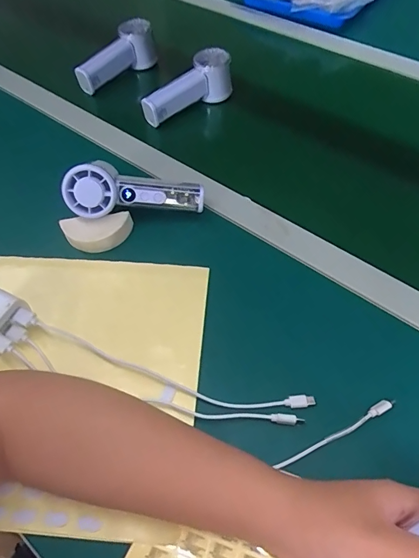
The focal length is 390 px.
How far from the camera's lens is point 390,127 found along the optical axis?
75.4cm

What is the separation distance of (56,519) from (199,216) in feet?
1.051

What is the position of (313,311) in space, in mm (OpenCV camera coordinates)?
(112, 35, 422)

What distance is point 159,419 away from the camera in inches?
10.92

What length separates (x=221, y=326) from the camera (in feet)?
1.449

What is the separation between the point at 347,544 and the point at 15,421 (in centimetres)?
22.2

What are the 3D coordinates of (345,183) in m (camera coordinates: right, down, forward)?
(0.287, -0.203, 0.826)

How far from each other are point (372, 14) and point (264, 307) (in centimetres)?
62.3

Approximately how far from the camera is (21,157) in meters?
0.827

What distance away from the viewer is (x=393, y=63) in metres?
0.733

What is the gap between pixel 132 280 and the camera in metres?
0.422

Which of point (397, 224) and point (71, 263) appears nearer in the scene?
point (71, 263)

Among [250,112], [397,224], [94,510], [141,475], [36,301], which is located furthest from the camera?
[397,224]

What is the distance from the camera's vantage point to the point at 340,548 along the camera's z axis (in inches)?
9.14

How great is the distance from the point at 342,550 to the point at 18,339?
1.026 ft

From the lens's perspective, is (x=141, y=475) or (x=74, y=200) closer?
(x=141, y=475)

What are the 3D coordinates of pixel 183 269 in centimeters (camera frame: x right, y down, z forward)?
(-2.8, -1.1, 42.0)

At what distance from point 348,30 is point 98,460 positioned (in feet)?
2.633

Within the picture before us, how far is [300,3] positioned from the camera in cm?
69.6

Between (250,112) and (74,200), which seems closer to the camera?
(74,200)

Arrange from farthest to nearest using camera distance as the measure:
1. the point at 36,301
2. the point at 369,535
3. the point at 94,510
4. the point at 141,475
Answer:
1. the point at 36,301
2. the point at 94,510
3. the point at 141,475
4. the point at 369,535

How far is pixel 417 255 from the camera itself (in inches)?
35.28

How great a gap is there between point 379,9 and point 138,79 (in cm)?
45.3
